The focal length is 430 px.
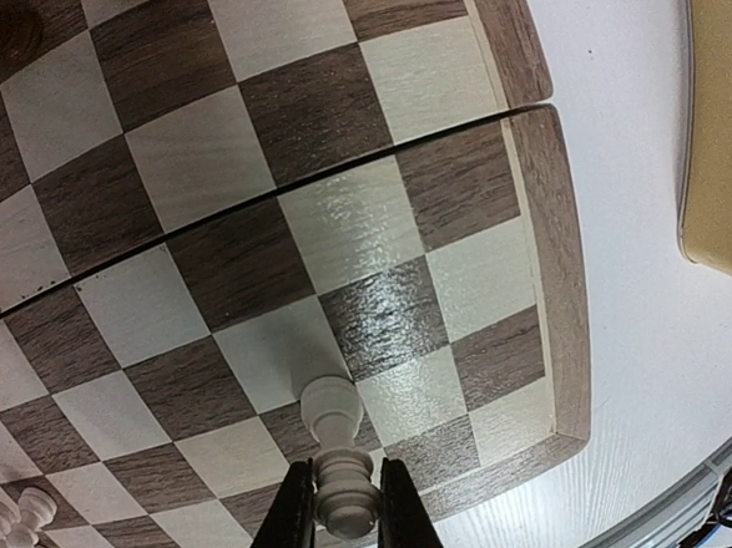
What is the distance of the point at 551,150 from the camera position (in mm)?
111

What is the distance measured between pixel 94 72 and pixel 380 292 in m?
0.095

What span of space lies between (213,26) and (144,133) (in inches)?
1.21

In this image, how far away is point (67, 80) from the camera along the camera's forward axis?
3.14 inches

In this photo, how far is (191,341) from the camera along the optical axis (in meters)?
0.108

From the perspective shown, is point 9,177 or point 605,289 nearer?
point 9,177

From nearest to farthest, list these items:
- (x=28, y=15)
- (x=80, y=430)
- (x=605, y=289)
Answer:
(x=28, y=15)
(x=80, y=430)
(x=605, y=289)

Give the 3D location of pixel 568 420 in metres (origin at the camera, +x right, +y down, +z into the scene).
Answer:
(0.080, 0.058, 0.149)

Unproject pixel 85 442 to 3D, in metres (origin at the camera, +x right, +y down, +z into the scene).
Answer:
(-0.092, 0.057, 0.112)

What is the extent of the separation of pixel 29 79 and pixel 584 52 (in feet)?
0.583

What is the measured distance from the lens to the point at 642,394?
0.194m

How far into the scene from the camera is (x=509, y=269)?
0.395 ft

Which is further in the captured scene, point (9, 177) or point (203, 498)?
point (203, 498)

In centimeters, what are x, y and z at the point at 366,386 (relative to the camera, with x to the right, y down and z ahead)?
(0.0, 3.4, 12.4)

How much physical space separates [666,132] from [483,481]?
0.541 feet

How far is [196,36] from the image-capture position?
8.4 centimetres

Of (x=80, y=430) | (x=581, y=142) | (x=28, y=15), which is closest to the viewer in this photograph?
(x=28, y=15)

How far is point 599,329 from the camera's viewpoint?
169mm

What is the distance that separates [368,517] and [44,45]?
0.132m

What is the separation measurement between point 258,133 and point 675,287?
0.658ft

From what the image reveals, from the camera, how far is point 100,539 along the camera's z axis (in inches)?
5.05

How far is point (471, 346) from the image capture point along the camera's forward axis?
0.126 m

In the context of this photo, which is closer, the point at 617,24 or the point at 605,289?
the point at 617,24
